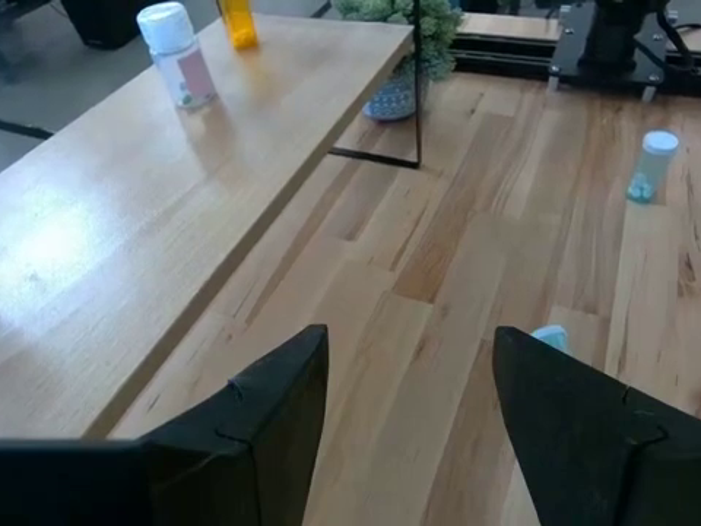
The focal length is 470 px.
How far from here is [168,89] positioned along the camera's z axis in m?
0.357

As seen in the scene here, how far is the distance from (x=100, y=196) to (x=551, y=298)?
0.327 m

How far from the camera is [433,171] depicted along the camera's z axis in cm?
49.5

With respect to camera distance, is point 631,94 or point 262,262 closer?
point 262,262

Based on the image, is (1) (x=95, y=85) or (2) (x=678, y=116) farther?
(1) (x=95, y=85)

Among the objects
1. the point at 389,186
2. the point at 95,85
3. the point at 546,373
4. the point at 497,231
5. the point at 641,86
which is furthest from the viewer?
the point at 95,85

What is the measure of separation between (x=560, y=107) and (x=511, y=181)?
151 millimetres

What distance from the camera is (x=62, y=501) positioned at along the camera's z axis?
0.117 feet

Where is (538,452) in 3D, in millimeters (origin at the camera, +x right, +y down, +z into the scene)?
(34, 34, 83)

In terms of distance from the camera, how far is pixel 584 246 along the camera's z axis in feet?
1.310

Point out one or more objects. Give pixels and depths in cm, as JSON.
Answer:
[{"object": "orange bottle", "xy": [240, 22], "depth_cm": 40.2}]

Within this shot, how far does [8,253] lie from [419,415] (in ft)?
0.871

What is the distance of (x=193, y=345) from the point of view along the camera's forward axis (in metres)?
0.389

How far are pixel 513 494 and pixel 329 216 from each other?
11.47 inches

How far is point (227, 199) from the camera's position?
0.894 feet

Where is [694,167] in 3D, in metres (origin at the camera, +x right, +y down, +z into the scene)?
(0.339, -0.095, 0.445)

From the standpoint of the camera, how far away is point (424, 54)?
0.493 meters

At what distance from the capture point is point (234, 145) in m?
0.309
